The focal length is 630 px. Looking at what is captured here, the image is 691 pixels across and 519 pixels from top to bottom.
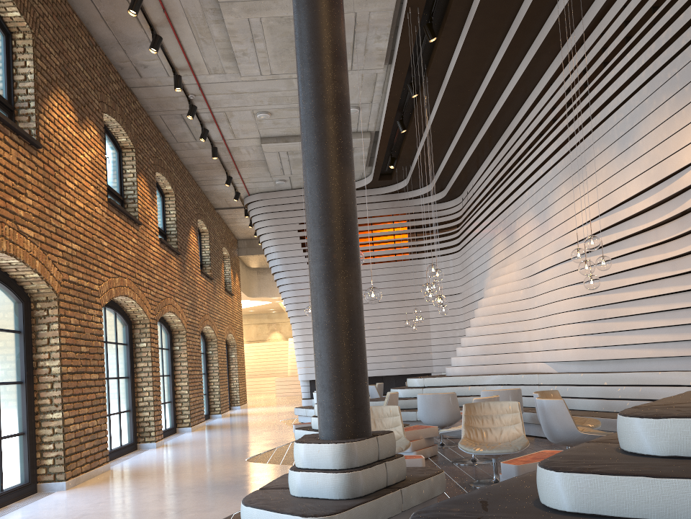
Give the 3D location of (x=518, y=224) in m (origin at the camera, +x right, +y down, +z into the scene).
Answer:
(3.02, -0.59, 11.28)

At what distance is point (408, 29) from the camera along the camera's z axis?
9521mm

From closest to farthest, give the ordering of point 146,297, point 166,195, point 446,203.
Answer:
point 146,297, point 166,195, point 446,203

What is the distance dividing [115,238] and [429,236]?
371 inches

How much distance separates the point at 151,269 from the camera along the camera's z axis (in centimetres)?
1145

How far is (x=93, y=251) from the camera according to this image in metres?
8.64

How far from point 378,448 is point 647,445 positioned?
2.03 m

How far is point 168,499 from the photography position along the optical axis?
6.03 m

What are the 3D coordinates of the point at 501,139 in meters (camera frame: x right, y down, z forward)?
(2.98, -2.27, 12.54)

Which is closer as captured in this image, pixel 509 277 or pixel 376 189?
pixel 509 277

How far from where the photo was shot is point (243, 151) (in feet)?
47.6

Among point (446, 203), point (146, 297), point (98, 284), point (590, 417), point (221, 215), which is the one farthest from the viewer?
point (221, 215)

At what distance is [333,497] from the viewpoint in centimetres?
394

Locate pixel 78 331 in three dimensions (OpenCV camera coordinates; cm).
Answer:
(-334, 90, 783)

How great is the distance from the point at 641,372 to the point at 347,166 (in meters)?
5.40

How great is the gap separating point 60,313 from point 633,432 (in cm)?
649

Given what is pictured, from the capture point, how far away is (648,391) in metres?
7.80

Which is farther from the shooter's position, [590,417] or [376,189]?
[376,189]

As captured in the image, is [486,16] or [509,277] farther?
[509,277]

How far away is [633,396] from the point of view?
800 centimetres

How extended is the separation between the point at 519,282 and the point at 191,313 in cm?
745

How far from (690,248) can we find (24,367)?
7.27 meters

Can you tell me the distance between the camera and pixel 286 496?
164 inches
